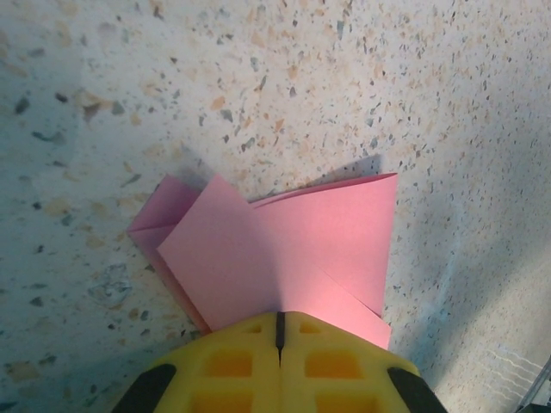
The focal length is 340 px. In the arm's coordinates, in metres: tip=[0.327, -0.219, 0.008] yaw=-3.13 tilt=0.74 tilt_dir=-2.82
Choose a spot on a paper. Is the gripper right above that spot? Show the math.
Paper: at (245, 260)
Going straight down, the gripper lands at: (274, 325)
Offset right in the image ≈ -0.010 m
Offset up in the image ≈ 0.023 m
Image right, in the arm's axes = (cos(yaw), sin(yaw)) = (cos(-3.13), sin(-3.13)) = (-1.000, -0.012)
Image up, in the arm's axes = (-sin(yaw), cos(yaw)) = (0.012, -1.000)
Move = offset right * image right + offset up * image up = -0.010 * (-1.000, -0.012) + 0.023 * (0.012, -1.000) = (0.010, -0.023) m
Goal = tip + move = (0.327, -0.219) + (0.010, -0.023) = (0.337, -0.242) m
Length of the move = sqrt(0.010^2 + (-0.023)^2) = 0.025 m
Lined up (within 0.02 m)? 0.025 >= 0.02, so no
